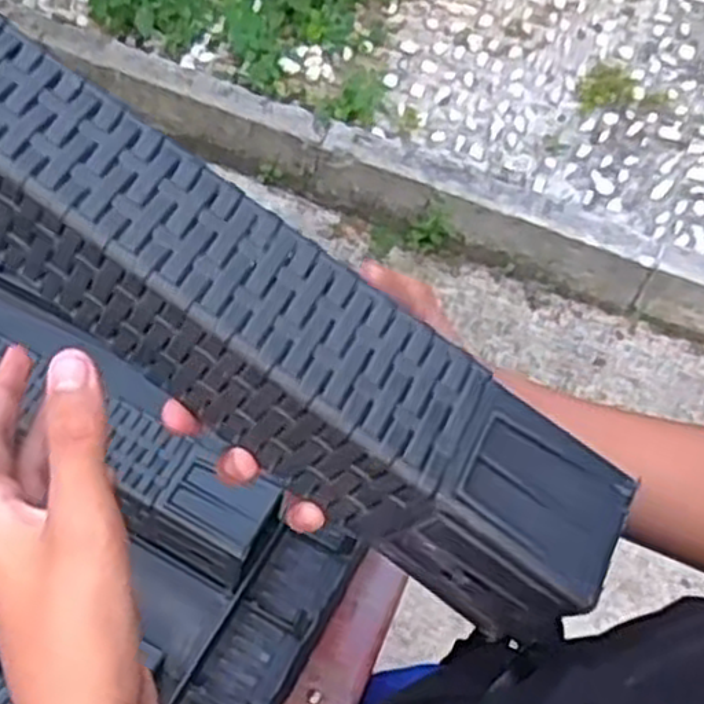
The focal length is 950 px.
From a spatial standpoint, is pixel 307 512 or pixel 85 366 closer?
pixel 85 366

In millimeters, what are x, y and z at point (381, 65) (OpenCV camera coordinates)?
(51, -585, 1996)

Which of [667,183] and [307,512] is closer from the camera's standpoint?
[307,512]

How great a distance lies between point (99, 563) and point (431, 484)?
11.8 centimetres

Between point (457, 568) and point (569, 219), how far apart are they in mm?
1430

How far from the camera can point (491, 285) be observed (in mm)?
1810

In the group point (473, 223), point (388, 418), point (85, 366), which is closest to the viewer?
point (85, 366)

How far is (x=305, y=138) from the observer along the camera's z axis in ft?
5.907

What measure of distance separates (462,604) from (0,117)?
0.830 ft

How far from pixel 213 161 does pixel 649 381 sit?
0.925 m

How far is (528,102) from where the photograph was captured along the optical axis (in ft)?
6.410

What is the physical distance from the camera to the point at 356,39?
2.035m

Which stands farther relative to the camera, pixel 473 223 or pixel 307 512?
pixel 473 223

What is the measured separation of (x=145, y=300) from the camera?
331 millimetres

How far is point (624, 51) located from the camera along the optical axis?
2.076 m

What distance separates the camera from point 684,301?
5.658 ft

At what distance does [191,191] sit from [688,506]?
262 millimetres

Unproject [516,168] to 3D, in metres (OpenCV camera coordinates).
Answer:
(0.296, -0.339, 1.843)

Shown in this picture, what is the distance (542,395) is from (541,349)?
1312 millimetres

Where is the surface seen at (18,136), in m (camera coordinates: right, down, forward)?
(-0.117, -0.075, 0.321)

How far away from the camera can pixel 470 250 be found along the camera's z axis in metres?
1.811

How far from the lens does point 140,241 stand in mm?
326

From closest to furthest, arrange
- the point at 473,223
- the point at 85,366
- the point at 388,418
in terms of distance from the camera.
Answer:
the point at 85,366 → the point at 388,418 → the point at 473,223
